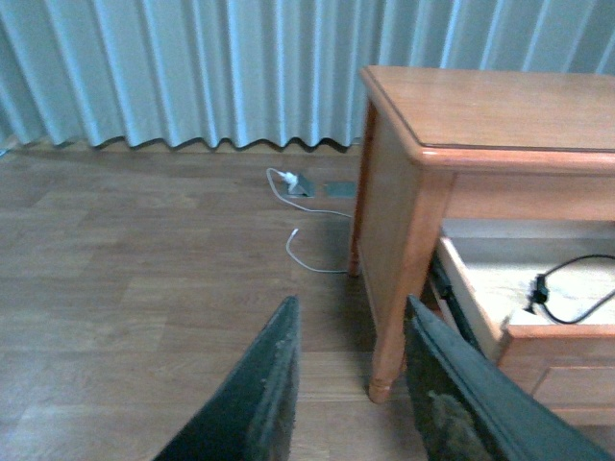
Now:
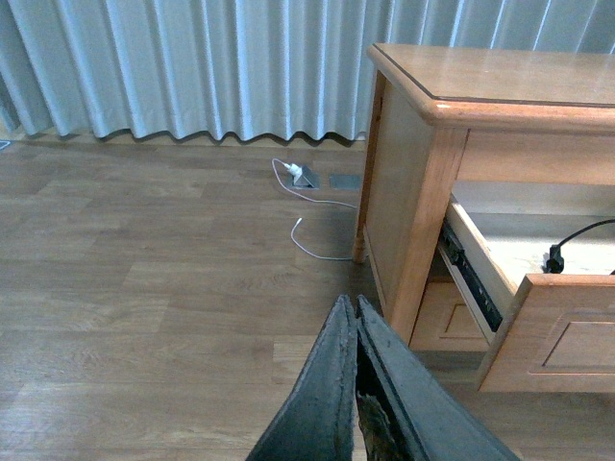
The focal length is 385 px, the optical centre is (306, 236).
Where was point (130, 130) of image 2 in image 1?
[124, 137]
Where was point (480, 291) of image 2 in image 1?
[465, 328]
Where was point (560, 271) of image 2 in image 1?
[545, 303]
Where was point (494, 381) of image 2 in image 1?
hidden
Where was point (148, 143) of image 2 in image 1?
[143, 151]
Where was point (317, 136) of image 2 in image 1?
[312, 143]
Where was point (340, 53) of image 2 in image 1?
[334, 60]
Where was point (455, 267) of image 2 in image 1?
[443, 301]
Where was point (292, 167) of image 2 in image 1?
[287, 176]
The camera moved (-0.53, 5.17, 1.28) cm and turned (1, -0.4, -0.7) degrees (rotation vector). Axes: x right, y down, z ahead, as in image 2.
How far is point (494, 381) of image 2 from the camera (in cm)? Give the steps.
Same point in image 1: hidden, so can't triangulate
Depth by eye ≈ 36.1 cm
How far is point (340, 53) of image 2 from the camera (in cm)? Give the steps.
Same point in image 1: (334, 60)
Lens distortion: small
With the camera's turn undone = (334, 60) rotated by (-1, 0.4, 0.7) degrees = (339, 68)
Disparity in y = 68 - 53 = 15 px
Pixels from centre = 68 - 236 = -168 px
Depth = (focal length × move down - pixels from centre × move ahead) / disparity = (385 × 5.17 - (-168) × 1.28) / 15 = (1990.45 - (-215.04)) / 15 = 2205.49 / 15 = 147.0 cm
